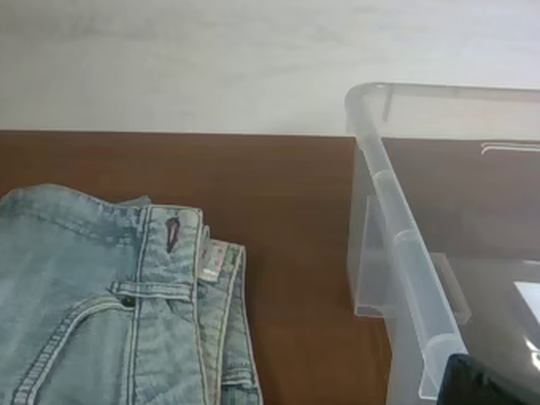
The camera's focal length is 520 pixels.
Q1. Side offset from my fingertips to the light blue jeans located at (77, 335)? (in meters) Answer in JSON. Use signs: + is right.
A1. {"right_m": -0.067}

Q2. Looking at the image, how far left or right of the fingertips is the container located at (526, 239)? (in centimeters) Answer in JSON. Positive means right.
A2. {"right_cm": 25.1}

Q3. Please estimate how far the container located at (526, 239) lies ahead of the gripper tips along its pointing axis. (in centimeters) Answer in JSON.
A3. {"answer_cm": 26.5}

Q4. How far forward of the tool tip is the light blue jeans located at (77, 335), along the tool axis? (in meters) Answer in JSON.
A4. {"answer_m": 0.161}

